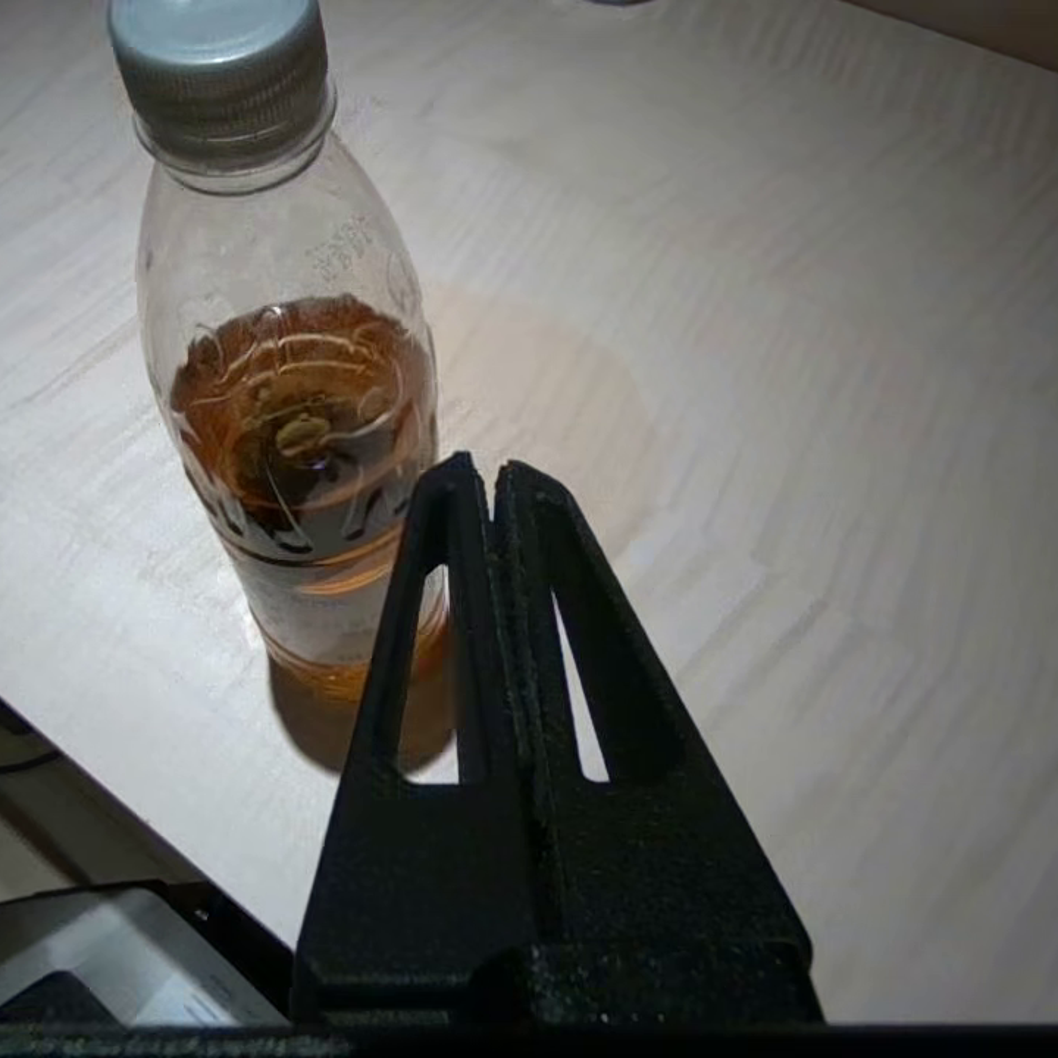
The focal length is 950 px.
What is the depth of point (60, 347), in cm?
41.8
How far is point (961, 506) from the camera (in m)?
0.348
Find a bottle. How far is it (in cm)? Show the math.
Pixel: (279, 353)
Edges: (146, 364), (425, 321)
Apparent size = √((425 − 146)² + (364 − 321)²) = 282 px
Physical size ≈ 6.2 cm
Depth = focal length × physical size / apparent size = 950 × 6.2 / 282 = 20.9 cm
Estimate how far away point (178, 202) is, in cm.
17.8
